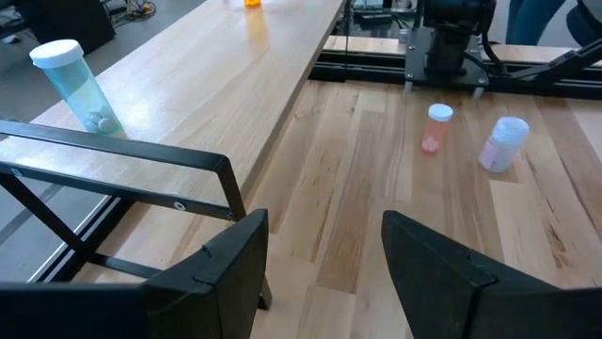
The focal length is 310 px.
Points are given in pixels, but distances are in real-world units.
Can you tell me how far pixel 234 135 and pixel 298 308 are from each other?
161mm

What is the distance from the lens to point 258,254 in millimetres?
85

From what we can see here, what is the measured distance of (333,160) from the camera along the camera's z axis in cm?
39.5

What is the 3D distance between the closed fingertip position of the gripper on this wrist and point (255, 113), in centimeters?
14.0

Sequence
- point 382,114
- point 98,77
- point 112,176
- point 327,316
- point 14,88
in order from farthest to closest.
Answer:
point 14,88 > point 382,114 > point 98,77 > point 327,316 > point 112,176

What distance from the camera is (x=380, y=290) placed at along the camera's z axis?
273 millimetres

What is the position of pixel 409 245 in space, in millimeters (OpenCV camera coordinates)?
(30, 21, 85)

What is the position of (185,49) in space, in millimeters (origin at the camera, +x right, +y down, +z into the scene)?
(-121, -127, 314)

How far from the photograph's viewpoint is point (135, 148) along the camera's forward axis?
0.15 meters

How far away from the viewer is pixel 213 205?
16.6 cm

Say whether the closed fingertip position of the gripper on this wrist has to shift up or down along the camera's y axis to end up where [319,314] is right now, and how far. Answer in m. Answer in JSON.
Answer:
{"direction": "down", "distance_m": 0.104}

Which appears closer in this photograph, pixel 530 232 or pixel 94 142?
pixel 94 142

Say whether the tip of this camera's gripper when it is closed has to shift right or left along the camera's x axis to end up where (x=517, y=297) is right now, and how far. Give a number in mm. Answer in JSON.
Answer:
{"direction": "right", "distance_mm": 26}

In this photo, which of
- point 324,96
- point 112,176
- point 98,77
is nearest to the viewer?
point 112,176

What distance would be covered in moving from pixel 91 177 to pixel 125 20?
3.64 metres

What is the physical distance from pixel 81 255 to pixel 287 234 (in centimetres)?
20.8

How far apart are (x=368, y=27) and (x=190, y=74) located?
2.39 metres

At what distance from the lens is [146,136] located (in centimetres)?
21.4

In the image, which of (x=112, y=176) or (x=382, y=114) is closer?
(x=112, y=176)

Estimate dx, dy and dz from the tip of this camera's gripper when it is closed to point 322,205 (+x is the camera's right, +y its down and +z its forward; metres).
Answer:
(0.011, 0.019, 0.235)

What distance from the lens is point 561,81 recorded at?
0.46 m

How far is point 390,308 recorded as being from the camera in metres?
0.26

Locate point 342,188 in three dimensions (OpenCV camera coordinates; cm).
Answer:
(4.7, 2.0, 36.0)

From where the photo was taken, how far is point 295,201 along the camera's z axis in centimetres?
35.1

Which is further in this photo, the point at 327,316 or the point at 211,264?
the point at 327,316

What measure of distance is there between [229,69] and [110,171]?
0.14 metres

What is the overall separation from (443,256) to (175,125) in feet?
0.67
